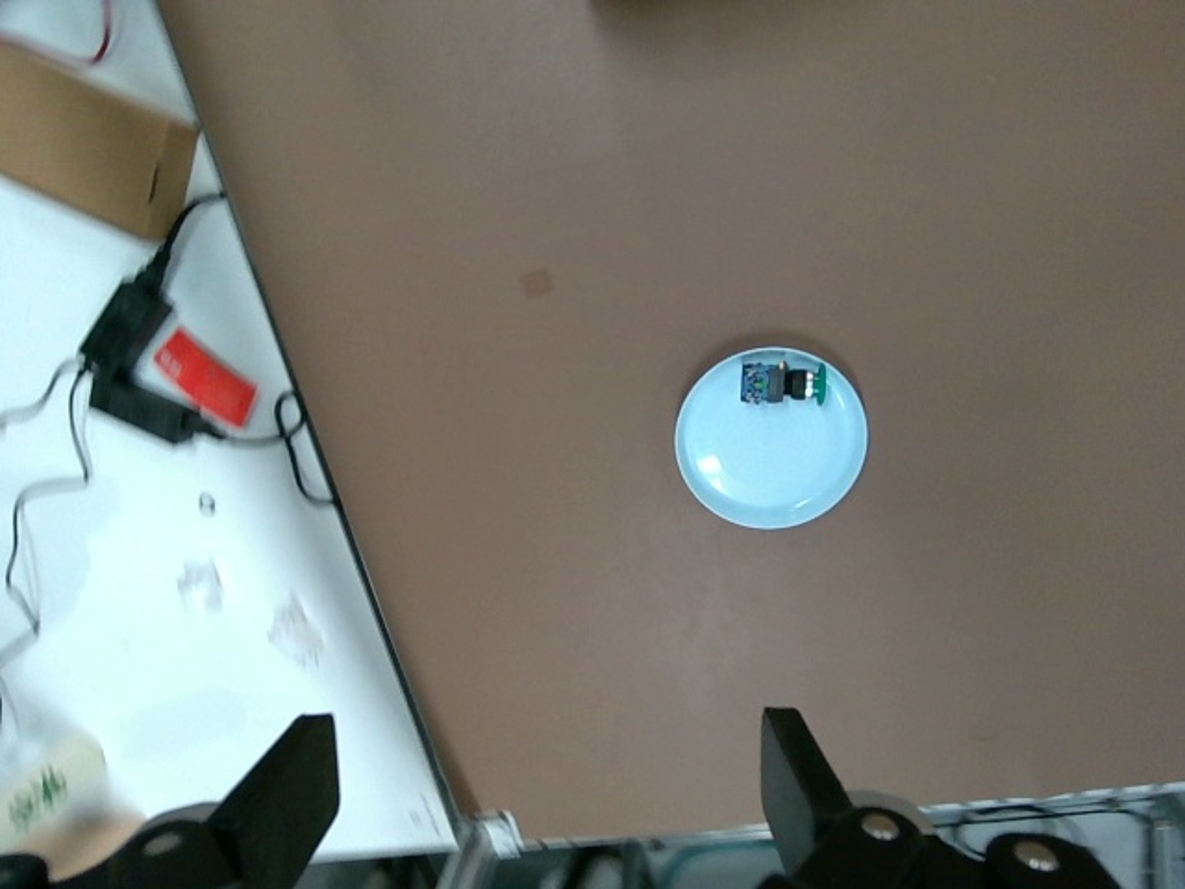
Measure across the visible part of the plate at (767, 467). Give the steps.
Physical size ~ 18.1 cm
Edges: (676, 438), (865, 438)
Size in pixels = 865 - 676 = 189 px
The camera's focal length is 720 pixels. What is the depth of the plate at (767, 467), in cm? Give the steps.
Distance from the camera = focal length * physical size / size in pixels = 720 * 18.1 / 189 = 69.0 cm
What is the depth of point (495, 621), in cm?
82.2
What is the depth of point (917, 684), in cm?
77.0
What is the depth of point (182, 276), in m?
0.75
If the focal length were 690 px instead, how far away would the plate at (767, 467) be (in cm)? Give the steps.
Distance from the camera = focal length * physical size / size in pixels = 690 * 18.1 / 189 = 66.1 cm
